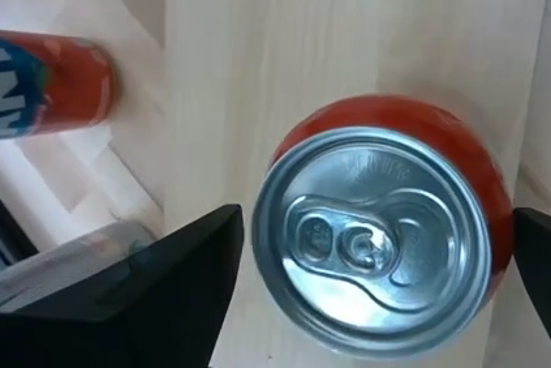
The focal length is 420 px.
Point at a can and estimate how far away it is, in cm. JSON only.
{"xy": [383, 213], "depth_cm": 8.8}
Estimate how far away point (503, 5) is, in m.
0.187
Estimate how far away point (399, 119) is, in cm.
9.1
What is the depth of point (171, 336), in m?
0.071
